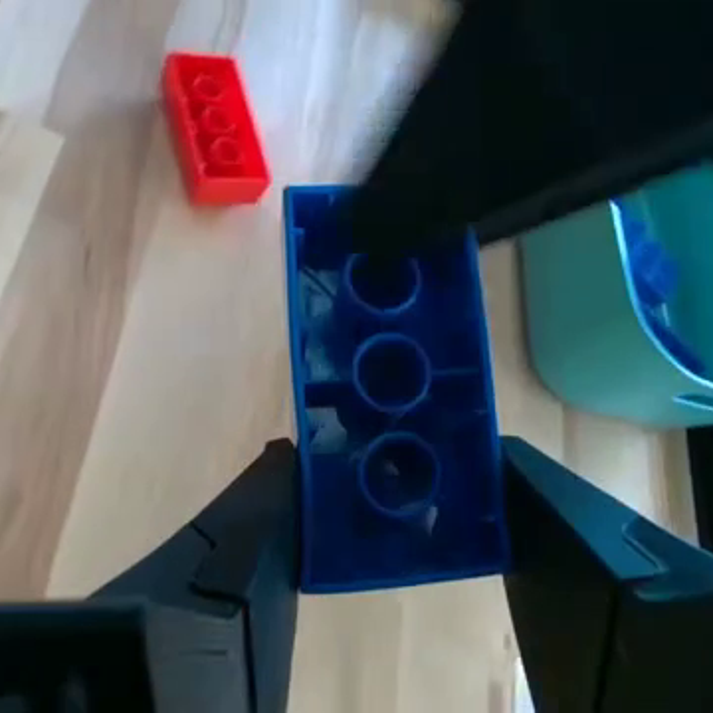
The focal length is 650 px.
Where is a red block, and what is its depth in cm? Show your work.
Pixel: (204, 96)
Edge pixels: (191, 54), (234, 203)
Span in pixels = sqrt((234 - 191)^2 + (203 - 54)^2) = 155 px
True span ≈ 6.9 cm
Depth = focal length * true span / span in pixels = 650 * 6.9 / 155 = 28.9 cm
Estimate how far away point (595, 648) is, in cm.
6.5
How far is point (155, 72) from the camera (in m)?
0.29
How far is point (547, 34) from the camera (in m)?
0.07
